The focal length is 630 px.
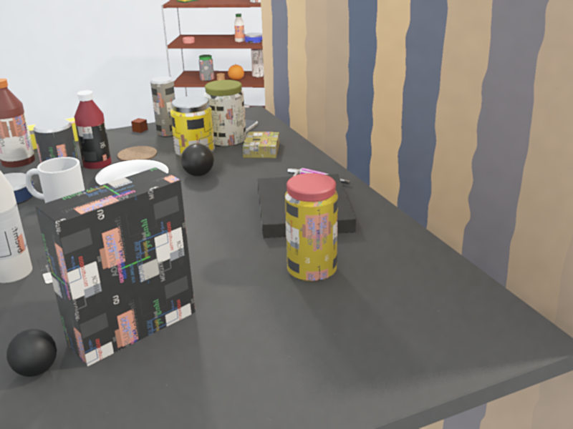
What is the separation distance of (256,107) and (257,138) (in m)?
0.31

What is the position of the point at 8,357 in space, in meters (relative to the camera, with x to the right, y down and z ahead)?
(-0.328, 0.169, 0.747)

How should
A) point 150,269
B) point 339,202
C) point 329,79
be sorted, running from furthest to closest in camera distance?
point 329,79
point 339,202
point 150,269

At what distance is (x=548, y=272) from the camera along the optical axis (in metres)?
0.85

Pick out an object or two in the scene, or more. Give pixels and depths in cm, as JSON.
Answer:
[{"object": "jar", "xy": [311, 227], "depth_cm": 89.0}, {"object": "can", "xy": [55, 139], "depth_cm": 124.7}, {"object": "mug", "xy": [56, 180], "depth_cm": 111.6}]

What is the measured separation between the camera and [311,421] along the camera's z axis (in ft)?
2.28

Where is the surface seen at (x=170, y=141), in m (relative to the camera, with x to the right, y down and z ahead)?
(-0.271, -0.171, 1.477)

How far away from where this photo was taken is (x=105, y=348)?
0.79 meters

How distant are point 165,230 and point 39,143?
1.939 feet

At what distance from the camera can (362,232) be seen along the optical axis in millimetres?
1067

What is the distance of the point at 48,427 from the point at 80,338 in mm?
110

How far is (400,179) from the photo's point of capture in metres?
1.15

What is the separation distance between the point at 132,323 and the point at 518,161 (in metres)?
0.56

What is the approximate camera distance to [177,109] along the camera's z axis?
1332mm

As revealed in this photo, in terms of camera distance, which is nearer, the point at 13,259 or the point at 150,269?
the point at 150,269

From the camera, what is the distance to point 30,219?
1.14 meters

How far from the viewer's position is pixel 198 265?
98.7 cm

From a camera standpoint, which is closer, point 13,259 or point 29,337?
point 29,337
